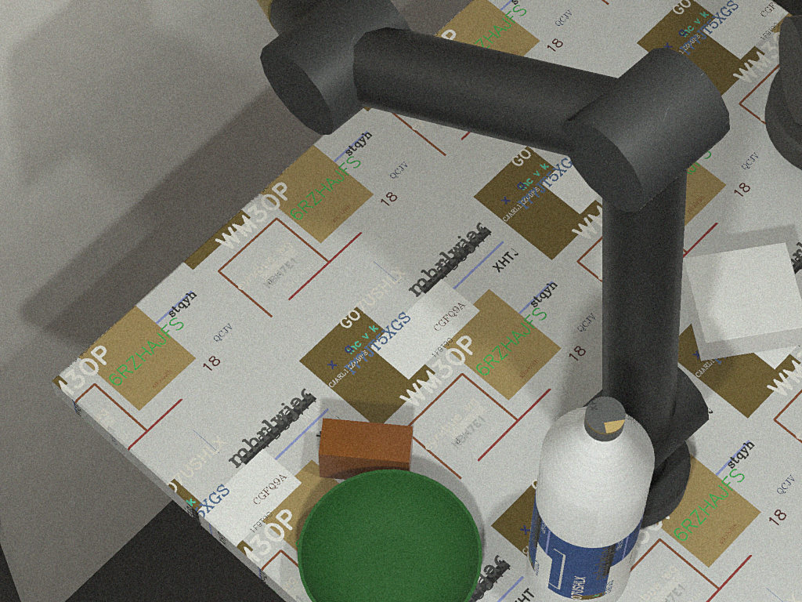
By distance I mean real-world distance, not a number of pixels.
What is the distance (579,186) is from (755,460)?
0.310 meters

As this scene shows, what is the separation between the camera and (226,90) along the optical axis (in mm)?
2581

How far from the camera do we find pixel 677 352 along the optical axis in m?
2.015

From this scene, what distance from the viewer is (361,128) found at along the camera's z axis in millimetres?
2392

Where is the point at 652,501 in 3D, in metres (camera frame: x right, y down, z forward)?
(0.213, 0.170, 2.184)

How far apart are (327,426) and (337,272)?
182 millimetres

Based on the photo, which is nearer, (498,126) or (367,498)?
(498,126)

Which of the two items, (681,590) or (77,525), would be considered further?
(77,525)

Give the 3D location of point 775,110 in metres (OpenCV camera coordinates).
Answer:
(0.344, -0.174, 2.362)

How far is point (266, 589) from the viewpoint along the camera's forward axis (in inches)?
124.73

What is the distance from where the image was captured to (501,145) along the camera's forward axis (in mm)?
2384

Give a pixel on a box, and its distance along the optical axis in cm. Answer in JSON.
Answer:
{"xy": [742, 301], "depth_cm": 226.9}

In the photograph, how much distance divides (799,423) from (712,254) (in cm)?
16.9

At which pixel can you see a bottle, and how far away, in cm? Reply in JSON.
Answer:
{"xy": [589, 504], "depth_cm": 196.4}

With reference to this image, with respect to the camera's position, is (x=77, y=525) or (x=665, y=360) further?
(x=77, y=525)

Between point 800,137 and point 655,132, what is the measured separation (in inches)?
25.27

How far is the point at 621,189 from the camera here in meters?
1.766

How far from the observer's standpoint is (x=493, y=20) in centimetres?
244.7

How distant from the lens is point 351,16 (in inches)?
72.89
